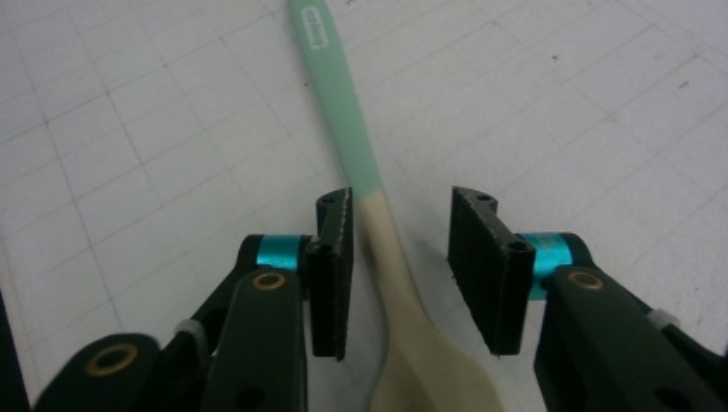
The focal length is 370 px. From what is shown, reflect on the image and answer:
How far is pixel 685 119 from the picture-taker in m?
0.127

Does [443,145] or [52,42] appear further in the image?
[52,42]

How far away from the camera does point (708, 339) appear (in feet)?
0.322

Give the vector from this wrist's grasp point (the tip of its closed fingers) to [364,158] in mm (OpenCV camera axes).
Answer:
(-8, -22, 13)

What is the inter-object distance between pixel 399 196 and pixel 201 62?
9.6cm

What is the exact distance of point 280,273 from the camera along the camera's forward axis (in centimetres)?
6.9

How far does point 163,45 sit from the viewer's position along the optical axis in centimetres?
15.1

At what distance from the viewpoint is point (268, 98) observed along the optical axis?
0.138 metres

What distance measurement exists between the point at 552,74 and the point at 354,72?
0.073 meters

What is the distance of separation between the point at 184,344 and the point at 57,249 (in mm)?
86

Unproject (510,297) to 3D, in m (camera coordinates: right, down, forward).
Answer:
(0.026, 0.016, 0.066)

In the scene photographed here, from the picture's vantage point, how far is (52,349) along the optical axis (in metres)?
0.103

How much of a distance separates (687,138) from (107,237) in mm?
192

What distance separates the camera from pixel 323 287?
0.225ft

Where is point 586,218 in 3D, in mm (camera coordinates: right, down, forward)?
(68, 4, 113)

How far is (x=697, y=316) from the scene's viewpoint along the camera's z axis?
0.330 feet

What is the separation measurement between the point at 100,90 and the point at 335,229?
0.415 ft

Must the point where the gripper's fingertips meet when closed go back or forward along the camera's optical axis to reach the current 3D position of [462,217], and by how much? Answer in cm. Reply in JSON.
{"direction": "back", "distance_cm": 2.7}

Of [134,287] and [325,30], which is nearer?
[134,287]

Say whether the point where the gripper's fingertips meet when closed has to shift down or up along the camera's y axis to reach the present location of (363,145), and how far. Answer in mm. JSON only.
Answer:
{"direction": "up", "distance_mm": 27}

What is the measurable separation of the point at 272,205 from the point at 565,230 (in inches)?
3.57

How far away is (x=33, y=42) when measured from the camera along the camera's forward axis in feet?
0.509

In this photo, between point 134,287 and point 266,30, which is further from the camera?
point 266,30

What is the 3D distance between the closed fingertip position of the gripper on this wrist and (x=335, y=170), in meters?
0.028

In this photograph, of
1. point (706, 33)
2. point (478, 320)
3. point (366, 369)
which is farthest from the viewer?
point (706, 33)

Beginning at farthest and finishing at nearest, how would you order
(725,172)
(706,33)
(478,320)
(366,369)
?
(706,33) → (725,172) → (366,369) → (478,320)

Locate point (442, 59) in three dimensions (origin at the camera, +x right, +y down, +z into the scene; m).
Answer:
(0.030, -0.056, 0.143)
